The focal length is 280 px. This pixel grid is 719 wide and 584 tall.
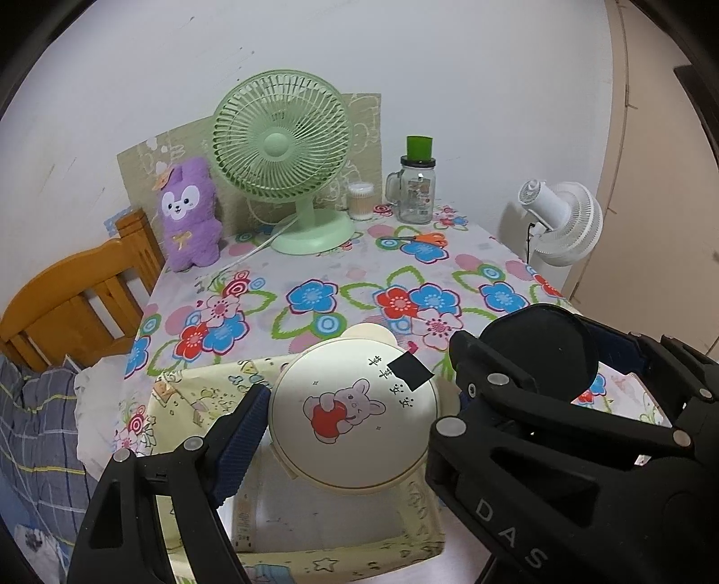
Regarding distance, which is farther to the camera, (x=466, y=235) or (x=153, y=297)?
(x=466, y=235)

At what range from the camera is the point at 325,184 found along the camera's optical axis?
15.83 inches

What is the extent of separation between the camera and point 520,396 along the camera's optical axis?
0.07 metres

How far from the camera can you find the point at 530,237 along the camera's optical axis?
0.70 meters

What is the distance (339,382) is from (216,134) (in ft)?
1.30

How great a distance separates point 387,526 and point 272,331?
27.1cm

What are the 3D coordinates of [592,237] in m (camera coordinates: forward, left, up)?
(0.556, -0.649, 0.215)

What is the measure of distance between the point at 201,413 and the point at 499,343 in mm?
254

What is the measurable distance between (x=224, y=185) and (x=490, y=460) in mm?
635

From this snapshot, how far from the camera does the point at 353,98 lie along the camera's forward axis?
0.46 meters

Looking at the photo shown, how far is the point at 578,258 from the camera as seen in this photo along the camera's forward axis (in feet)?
2.02

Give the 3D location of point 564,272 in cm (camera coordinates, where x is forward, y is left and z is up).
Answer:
(115.3, -105.7, 21.5)

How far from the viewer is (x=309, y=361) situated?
12.5 cm

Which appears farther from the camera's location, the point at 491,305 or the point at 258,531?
the point at 491,305

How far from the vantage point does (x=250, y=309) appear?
38.4cm

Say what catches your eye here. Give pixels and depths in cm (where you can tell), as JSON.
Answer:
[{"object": "cream round case", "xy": [355, 418], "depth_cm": 10.8}, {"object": "cotton-swab tub", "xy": [361, 201], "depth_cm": 55.9}, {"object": "green desk fan", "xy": [278, 139], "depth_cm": 30.5}, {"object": "green-lidded glass jar", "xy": [418, 188]}, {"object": "purple plush", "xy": [188, 211], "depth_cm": 42.3}, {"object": "yellow cartoon-print fabric box", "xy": [193, 404], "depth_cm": 21.0}]

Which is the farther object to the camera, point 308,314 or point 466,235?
point 466,235

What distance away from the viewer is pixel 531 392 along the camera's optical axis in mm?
69
